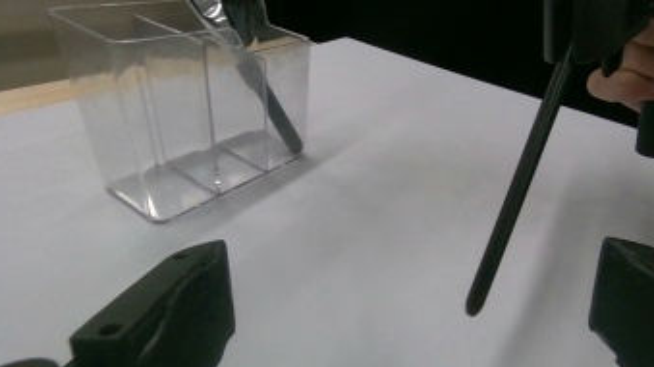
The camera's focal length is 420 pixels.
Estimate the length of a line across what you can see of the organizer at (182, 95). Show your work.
True size: about 13.7 cm
Edge pixels: (83, 122), (309, 50)
Size in the image = sqrt((309 - 83)^2 + (122 - 50)^2) = 237 px
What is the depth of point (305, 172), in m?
0.304
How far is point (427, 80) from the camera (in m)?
0.496
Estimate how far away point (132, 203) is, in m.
0.243
